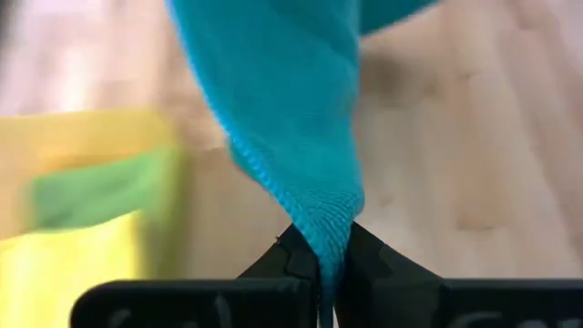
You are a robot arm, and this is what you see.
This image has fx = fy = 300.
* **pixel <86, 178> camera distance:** 267 mm
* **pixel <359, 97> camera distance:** 299 mm
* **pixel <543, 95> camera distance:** 287 mm
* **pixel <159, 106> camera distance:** 310 mm
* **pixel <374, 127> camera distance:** 287 mm
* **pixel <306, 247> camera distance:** 72 mm
